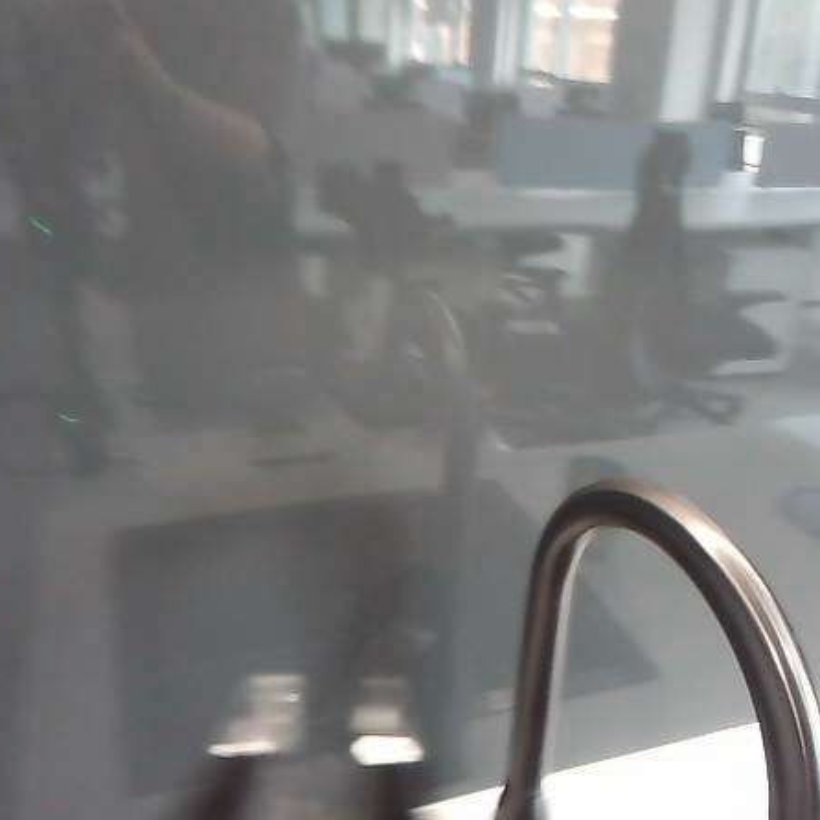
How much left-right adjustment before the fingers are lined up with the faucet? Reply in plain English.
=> Roughly 0.120 meters right.
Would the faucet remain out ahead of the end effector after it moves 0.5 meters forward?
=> No.
